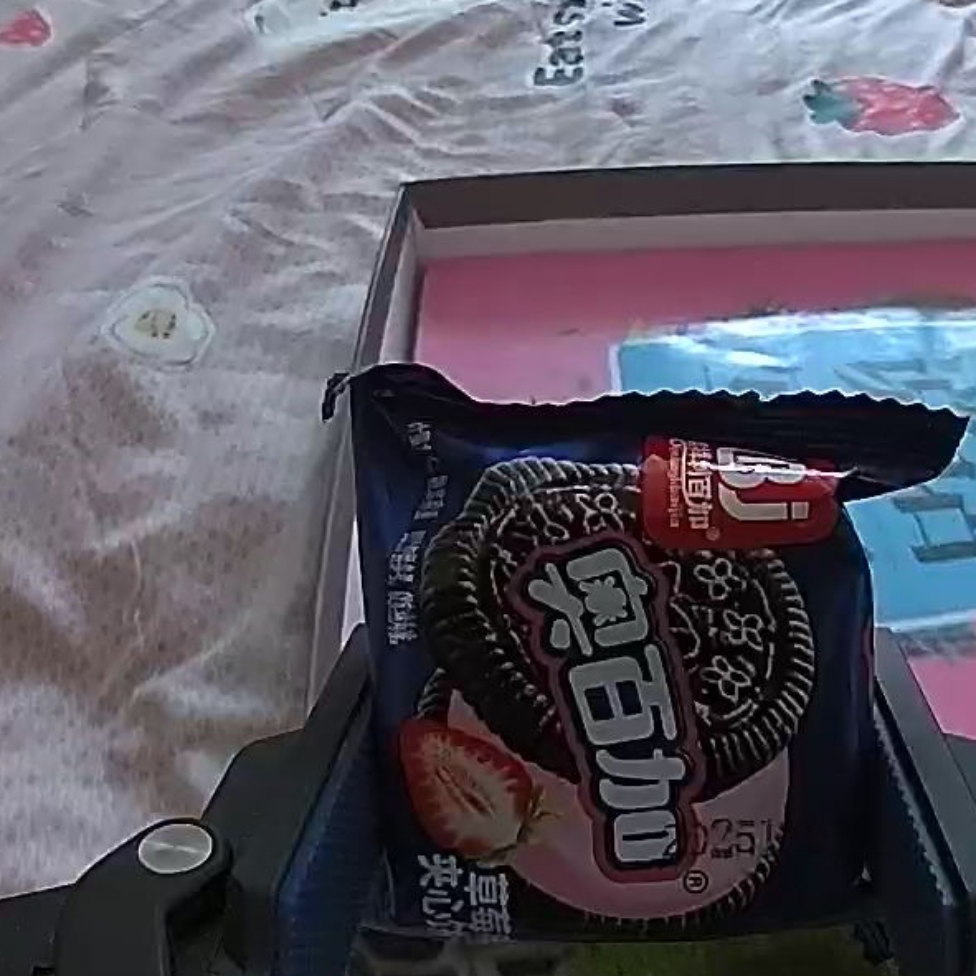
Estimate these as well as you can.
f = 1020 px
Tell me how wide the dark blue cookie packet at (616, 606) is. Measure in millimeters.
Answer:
Somewhere near 50mm.
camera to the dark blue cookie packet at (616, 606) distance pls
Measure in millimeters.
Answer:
Looks like 97mm.
